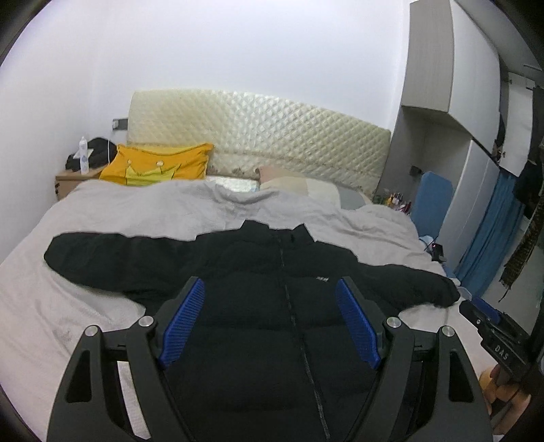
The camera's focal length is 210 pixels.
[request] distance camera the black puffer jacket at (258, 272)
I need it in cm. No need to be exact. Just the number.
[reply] 49
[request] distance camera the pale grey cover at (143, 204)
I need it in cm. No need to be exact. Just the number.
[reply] 65
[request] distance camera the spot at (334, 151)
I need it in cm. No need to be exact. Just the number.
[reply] 122
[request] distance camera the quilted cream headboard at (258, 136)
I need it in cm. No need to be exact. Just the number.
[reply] 116
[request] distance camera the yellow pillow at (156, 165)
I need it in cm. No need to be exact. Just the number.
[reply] 98
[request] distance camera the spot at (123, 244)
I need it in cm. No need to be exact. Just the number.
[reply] 41
